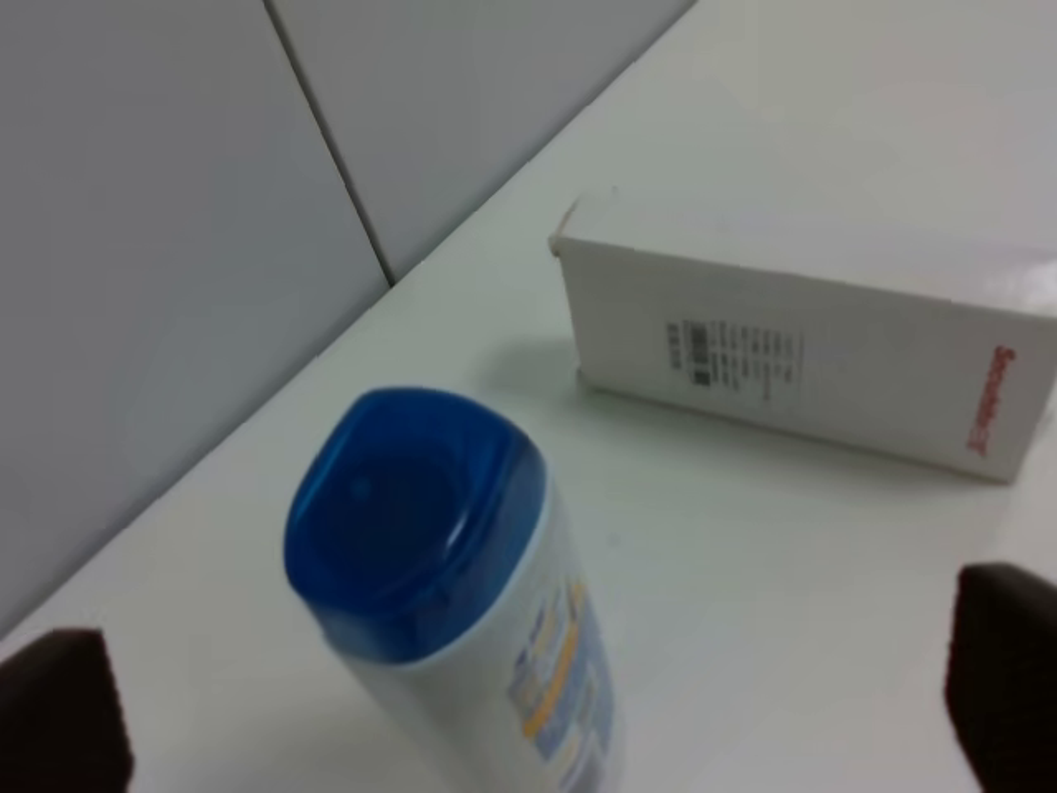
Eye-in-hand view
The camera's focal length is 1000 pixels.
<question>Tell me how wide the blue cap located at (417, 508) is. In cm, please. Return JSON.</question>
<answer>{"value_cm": 3.8}</answer>
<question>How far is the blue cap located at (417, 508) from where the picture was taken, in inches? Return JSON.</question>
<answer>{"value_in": 6.4}</answer>
